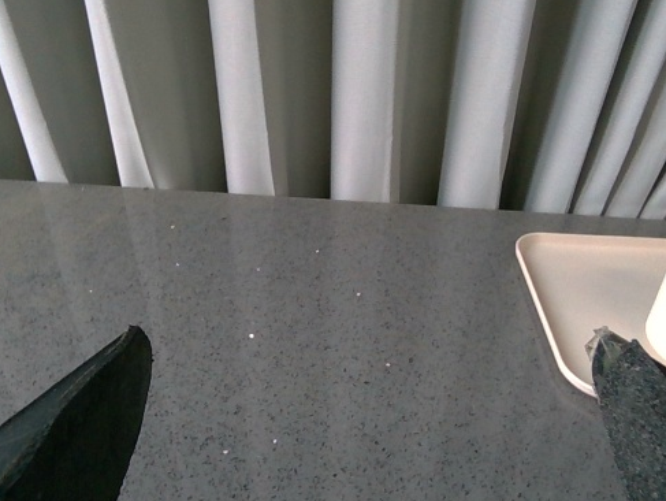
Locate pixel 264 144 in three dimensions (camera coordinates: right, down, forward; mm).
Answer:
(-80, -123, 631)

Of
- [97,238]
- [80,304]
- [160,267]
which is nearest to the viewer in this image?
[80,304]

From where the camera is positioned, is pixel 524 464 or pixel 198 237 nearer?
pixel 524 464

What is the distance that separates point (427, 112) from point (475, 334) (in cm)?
27.7

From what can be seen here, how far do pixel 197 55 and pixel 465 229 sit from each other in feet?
1.210

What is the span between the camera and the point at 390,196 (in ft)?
2.204

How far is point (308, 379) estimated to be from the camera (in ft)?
1.392

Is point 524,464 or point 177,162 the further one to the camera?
point 177,162

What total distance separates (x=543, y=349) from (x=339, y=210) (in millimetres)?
289

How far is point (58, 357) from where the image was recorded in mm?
437

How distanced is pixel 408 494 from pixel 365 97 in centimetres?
39.9

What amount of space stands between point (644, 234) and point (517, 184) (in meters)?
0.150

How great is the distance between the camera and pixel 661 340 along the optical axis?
447 millimetres

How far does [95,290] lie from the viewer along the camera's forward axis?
1.678 feet

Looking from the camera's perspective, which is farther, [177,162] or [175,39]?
[177,162]

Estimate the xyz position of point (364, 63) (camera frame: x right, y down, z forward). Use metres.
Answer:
(0.033, -0.195, 0.564)

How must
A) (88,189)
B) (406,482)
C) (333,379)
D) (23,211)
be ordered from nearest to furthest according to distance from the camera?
(406,482) → (333,379) → (23,211) → (88,189)

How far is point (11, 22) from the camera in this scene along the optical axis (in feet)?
1.833

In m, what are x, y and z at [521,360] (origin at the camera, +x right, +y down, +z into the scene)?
(0.153, 0.089, 0.450)

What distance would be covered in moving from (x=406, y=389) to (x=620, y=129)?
0.375 meters

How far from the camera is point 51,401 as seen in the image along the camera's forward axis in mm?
76

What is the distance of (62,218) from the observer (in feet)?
2.050

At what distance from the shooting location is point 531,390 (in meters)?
0.424
